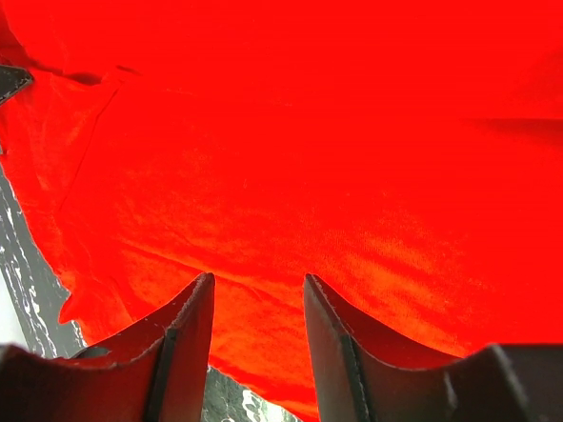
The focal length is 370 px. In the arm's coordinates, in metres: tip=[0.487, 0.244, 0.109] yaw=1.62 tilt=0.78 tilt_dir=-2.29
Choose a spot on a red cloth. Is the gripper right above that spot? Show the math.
Red cloth: pixel (369, 147)
Where the gripper would land: (351, 219)
Error right in the image ≈ 0.008 m
Error up in the image ≈ 0.043 m
Image right, in the arm's axes = (cos(yaw), sin(yaw)) = (cos(1.62), sin(1.62)) = (-0.049, 0.999)
Image up, in the arm's axes = (-sin(yaw), cos(yaw)) = (-0.999, -0.049)
Move = error right * image right + error up * image up = 0.008 * (-0.049, 0.999) + 0.043 * (-0.999, -0.049) = (-0.043, 0.006) m
Goal = tip + move = (0.487, 0.244) + (-0.043, 0.006) = (0.444, 0.250) m
Length of the move = sqrt((-0.043)^2 + 0.006^2) = 0.043 m
Lined up (within 0.02 m)? 0.043 >= 0.02, so no
